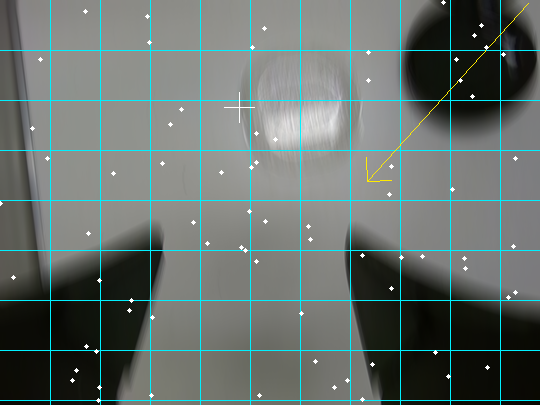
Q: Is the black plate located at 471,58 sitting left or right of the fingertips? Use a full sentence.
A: To center on the black plate located at 471,58, the arm must translate right.
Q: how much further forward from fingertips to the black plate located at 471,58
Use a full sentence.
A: Projected onto the approach axis, the distance from the fingertips to the black plate located at 471,58 comes to 12.1 in.
